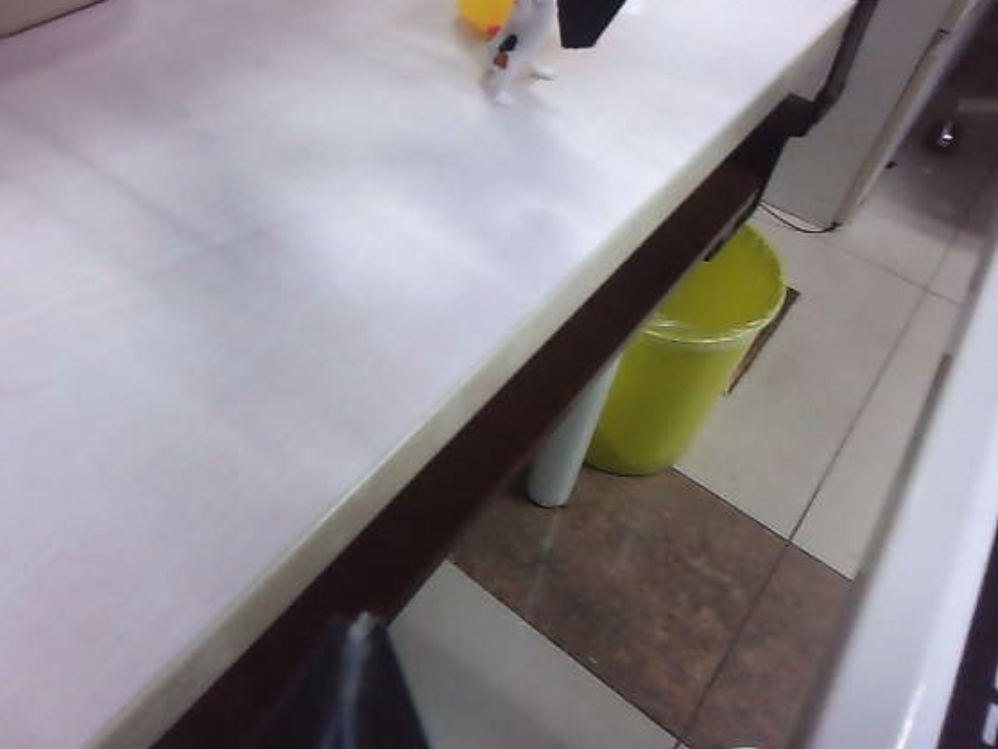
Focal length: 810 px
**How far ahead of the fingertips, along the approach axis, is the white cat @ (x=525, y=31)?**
26.5 cm

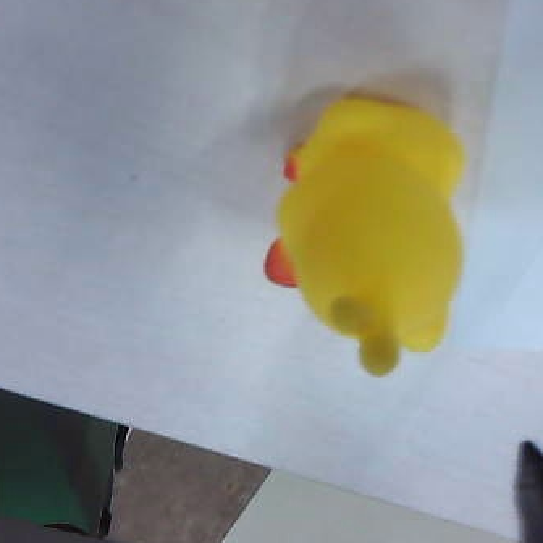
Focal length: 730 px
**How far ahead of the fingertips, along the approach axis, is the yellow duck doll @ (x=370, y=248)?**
4.3 cm

